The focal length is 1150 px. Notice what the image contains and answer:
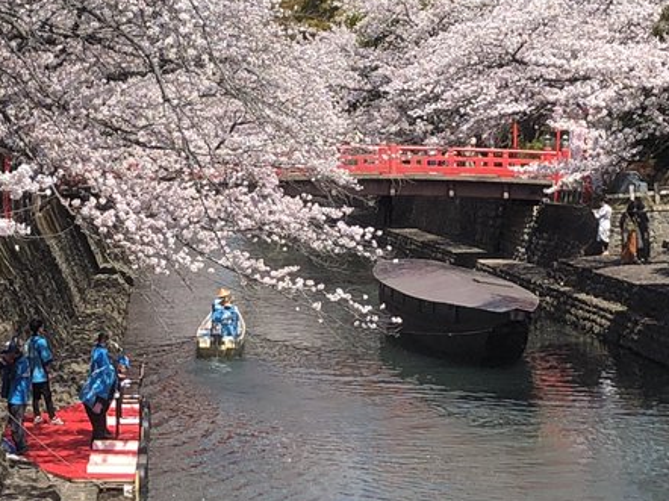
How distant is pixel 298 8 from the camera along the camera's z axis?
56521 millimetres

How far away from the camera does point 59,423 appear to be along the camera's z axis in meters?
14.4

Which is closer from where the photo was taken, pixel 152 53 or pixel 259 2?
pixel 152 53

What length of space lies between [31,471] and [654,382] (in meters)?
12.5

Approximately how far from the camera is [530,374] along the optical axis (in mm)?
22089

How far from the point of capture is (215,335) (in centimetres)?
2208

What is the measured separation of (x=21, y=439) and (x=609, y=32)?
15.8 m

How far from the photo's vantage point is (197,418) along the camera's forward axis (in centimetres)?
1760

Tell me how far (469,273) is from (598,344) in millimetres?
3171

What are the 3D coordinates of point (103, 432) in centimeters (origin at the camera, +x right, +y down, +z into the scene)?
(-276, 217, 1371)

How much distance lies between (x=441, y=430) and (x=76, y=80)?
816cm

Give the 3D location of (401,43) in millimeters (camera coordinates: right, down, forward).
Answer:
(2620, -8068, 44702)

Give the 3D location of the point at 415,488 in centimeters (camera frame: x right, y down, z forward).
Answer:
(99, 294, 1446)

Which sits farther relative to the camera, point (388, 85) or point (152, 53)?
point (388, 85)

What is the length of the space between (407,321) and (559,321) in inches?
184

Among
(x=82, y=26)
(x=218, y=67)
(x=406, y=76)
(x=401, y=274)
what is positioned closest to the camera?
(x=218, y=67)

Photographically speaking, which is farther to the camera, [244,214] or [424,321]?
[424,321]

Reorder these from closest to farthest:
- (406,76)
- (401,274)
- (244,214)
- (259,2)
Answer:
(244,214) < (259,2) < (401,274) < (406,76)

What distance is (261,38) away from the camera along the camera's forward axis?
20.9m

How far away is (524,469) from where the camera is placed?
15.4m

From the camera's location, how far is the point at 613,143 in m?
23.1

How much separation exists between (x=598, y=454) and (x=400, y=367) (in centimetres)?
679

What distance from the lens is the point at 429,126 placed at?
40.9m
